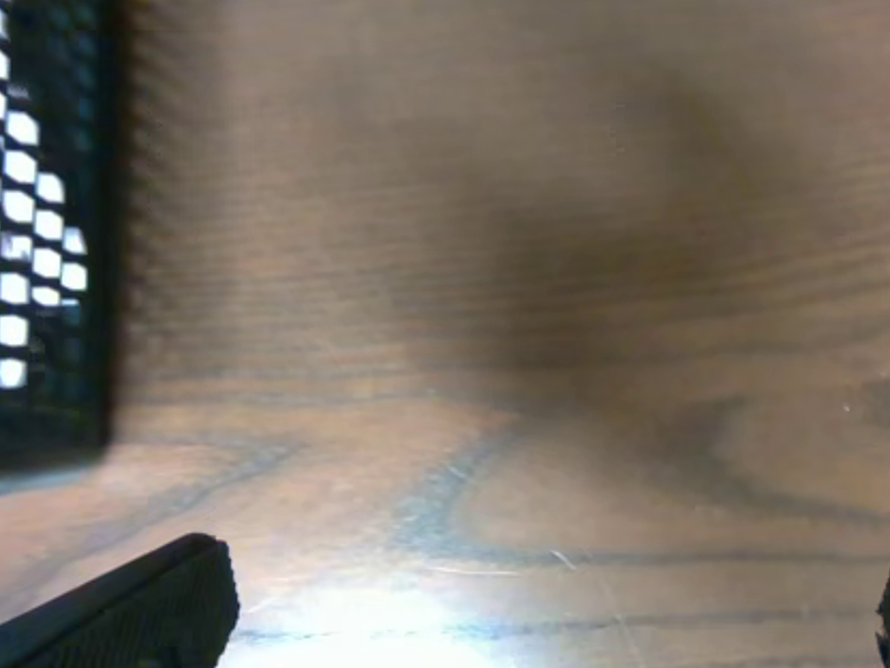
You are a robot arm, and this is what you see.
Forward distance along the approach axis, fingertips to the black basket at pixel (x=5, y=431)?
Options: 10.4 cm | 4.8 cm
10.4 cm
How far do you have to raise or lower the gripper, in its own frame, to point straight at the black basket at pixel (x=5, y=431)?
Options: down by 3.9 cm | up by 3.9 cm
down by 3.9 cm
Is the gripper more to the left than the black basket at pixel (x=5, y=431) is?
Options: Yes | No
No
